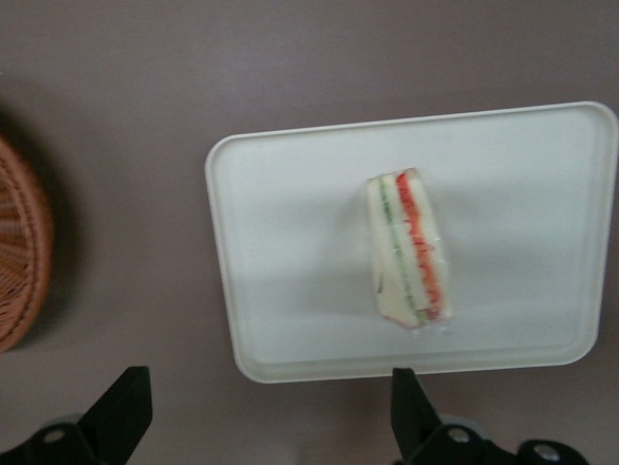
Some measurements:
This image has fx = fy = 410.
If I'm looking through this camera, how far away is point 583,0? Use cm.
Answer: 35.2 cm
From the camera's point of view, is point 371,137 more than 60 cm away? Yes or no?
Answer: No
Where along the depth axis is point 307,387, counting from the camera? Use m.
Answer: 0.458 m
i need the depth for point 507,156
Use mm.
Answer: 386 mm
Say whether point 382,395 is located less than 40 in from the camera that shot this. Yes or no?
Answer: Yes
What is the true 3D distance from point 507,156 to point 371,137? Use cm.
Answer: 12.9 cm
